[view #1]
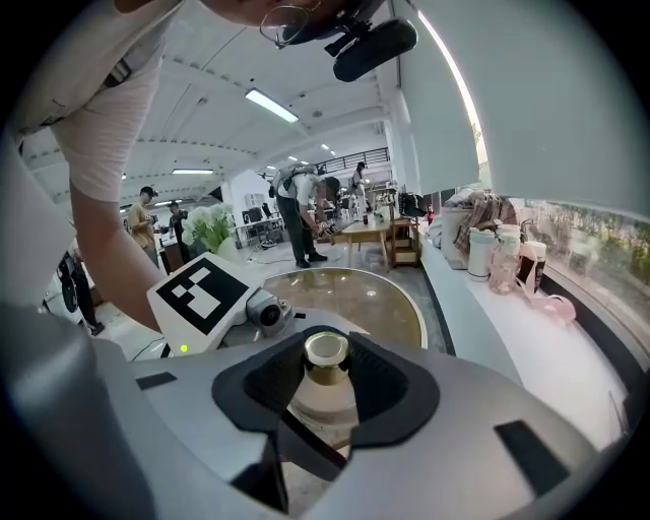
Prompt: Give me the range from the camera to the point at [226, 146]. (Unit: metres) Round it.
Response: 2.8

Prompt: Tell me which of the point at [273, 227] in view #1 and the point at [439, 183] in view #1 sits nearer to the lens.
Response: point at [439, 183] in view #1

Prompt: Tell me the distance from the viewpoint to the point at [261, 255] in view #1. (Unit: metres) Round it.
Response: 3.2

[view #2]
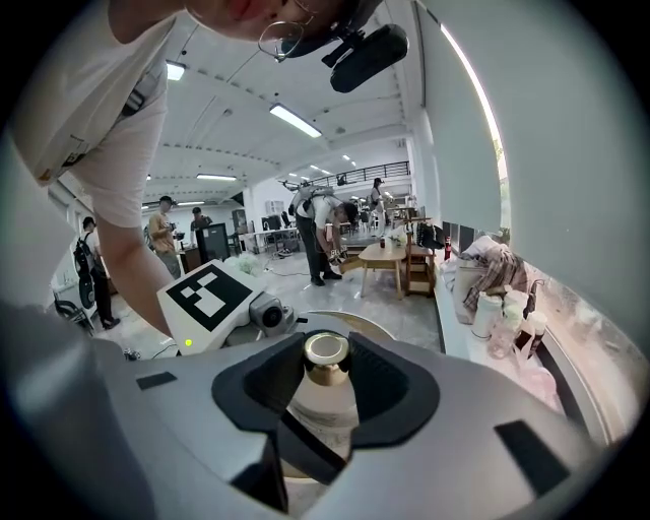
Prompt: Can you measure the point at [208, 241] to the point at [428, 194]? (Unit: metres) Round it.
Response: 3.1

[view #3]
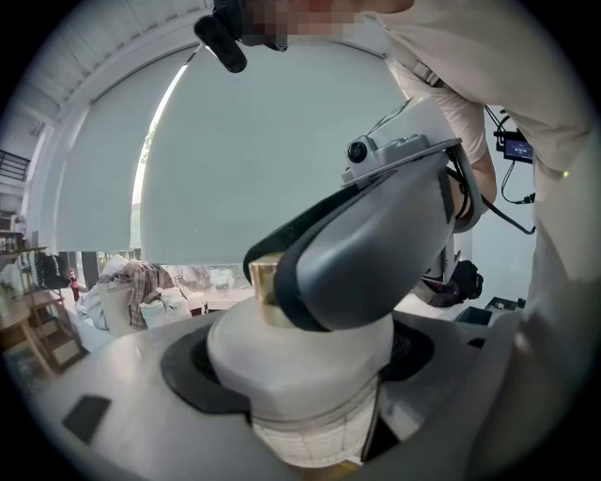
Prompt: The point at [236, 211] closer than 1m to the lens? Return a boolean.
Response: true

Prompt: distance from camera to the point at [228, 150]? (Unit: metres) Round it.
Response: 0.5

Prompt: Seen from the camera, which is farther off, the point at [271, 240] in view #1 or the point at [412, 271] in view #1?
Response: point at [271, 240] in view #1

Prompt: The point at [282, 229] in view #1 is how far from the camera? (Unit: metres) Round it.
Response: 4.5

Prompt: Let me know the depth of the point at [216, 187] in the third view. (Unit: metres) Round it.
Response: 0.5

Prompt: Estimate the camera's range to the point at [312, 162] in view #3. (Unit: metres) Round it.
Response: 0.6

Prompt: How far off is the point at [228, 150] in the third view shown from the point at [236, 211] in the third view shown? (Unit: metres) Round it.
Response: 0.3

